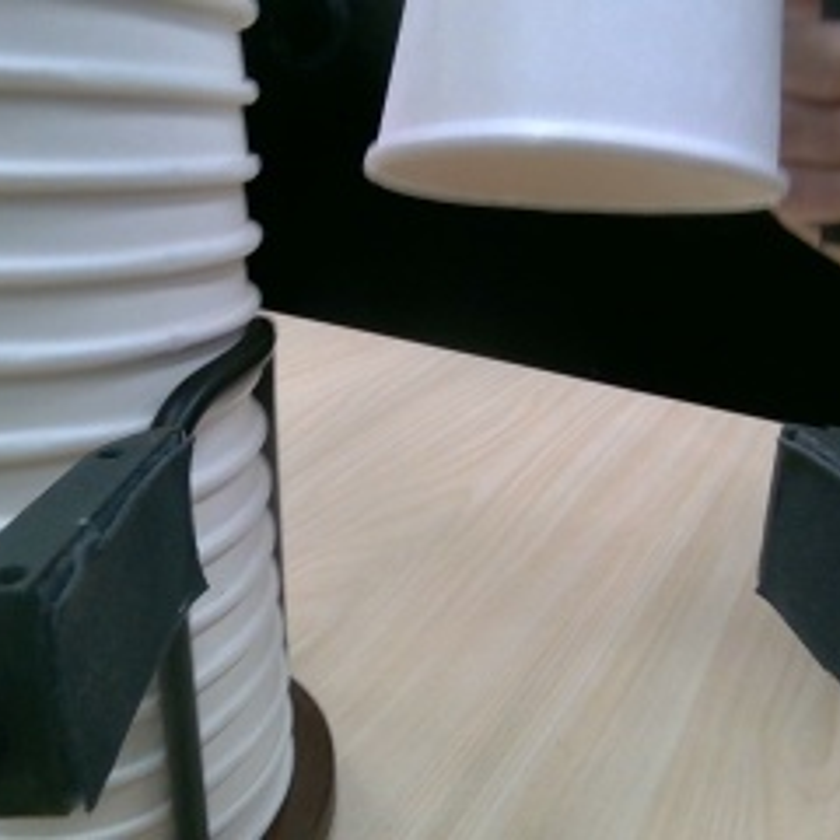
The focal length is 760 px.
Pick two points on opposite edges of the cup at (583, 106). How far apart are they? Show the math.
Physical span: about 7.4 cm
Endpoints: (386, 106), (778, 106)
Apparent span = 778 - 386 = 392 px
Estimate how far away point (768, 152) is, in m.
0.14
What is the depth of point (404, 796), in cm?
20.7
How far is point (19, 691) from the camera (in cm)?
6.6
